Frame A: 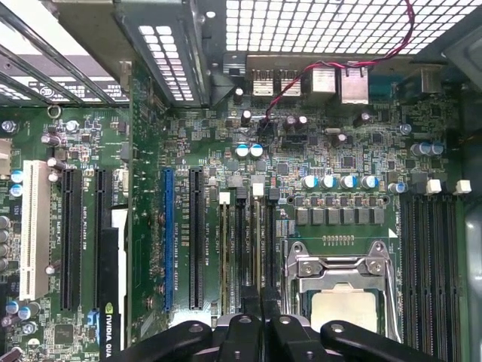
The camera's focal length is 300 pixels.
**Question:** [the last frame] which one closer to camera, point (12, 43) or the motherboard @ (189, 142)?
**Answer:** point (12, 43)

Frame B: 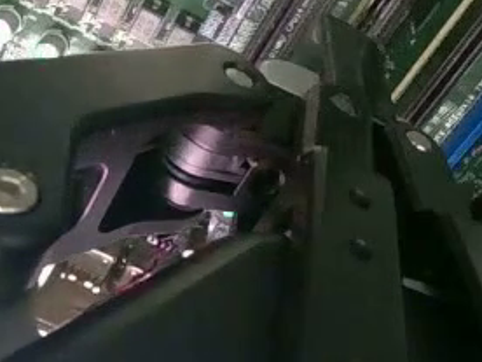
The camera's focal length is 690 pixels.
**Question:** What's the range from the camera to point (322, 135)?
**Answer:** approximately 11.3 centimeters

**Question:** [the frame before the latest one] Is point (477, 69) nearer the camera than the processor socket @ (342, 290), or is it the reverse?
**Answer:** point (477, 69)

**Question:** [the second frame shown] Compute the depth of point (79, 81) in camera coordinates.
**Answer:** approximately 9.6 centimeters

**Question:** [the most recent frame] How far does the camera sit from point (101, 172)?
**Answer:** approximately 10.1 centimeters

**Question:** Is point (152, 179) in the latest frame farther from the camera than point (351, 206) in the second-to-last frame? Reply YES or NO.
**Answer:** NO

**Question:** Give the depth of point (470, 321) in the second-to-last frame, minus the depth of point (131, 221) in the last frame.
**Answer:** 9.3 centimeters

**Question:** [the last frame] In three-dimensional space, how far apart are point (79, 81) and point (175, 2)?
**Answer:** approximately 10.5 centimeters

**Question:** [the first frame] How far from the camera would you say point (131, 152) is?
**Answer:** approximately 12.9 centimeters

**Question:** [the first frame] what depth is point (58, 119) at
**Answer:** approximately 20.0 centimeters

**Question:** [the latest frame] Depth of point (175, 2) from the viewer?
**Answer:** approximately 19.5 centimeters

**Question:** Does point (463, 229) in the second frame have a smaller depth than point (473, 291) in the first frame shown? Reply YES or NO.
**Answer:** YES

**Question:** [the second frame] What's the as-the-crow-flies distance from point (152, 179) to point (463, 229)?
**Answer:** approximately 4.9 centimeters

